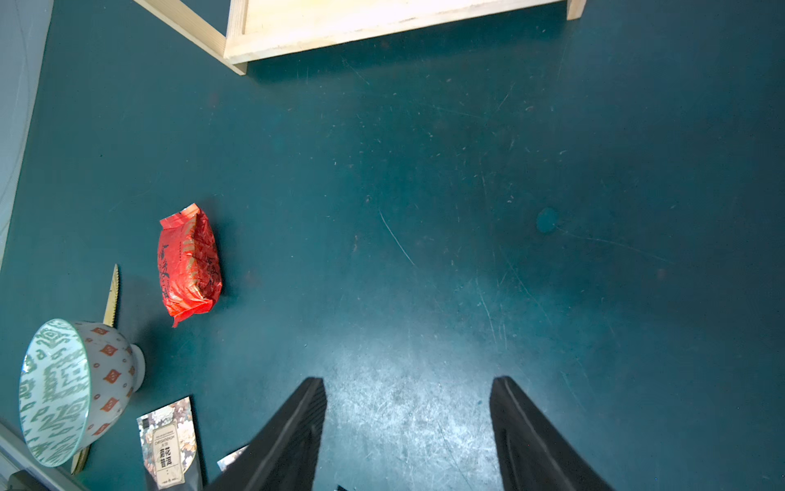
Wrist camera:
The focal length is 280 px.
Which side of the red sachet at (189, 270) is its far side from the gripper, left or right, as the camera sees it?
left
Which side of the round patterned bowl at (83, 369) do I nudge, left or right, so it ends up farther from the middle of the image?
right
